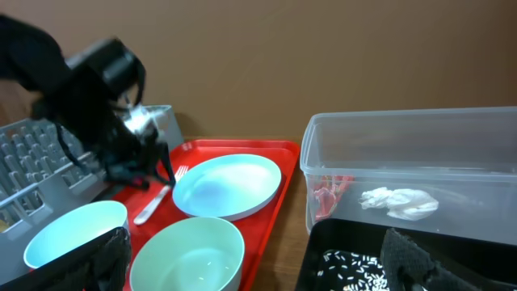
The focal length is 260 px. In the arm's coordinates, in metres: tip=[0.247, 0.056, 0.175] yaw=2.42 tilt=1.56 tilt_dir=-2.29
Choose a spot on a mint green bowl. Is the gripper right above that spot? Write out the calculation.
Mint green bowl: pixel (189, 259)
Going straight down, the gripper lands: below the picture
Gap right in the picture ~ -0.105 m
Gap up in the picture ~ 0.158 m
Picture right, in the arm's axes = (cos(yaw), sin(yaw)) = (cos(2.42), sin(2.42)) = (-0.751, 0.661)
Picture up, in the arm's axes = (-sin(yaw), cos(yaw)) = (-0.661, -0.751)
Move = gap right * picture right + gap up * picture up = -0.105 * (-0.751, 0.661) + 0.158 * (-0.661, -0.751) = (-0.026, -0.188) m
New position = tip + move = (0.247, 0.056) + (-0.026, -0.188) = (0.221, -0.132) m
Distance to move = sqrt((-0.026)**2 + (-0.188)**2) = 0.190 m
Lined up (within 0.02 m)? 0.190 >= 0.02, so no
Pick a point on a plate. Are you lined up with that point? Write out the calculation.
Plate: pixel (227, 188)
Going straight down, the gripper lands: below the picture
Gap right in the picture ~ -0.076 m
Gap up in the picture ~ 0.312 m
Picture right, in the arm's axes = (cos(yaw), sin(yaw)) = (cos(2.42), sin(2.42)) = (-0.751, 0.661)
Picture up, in the arm's axes = (-sin(yaw), cos(yaw)) = (-0.661, -0.751)
Move = gap right * picture right + gap up * picture up = -0.076 * (-0.751, 0.661) + 0.312 * (-0.661, -0.751) = (-0.149, -0.285) m
New position = tip + move = (0.247, 0.056) + (-0.149, -0.285) = (0.098, -0.229) m
Distance to move = sqrt((-0.149)**2 + (-0.285)**2) = 0.322 m
Lined up (within 0.02 m)? 0.322 >= 0.02, so no
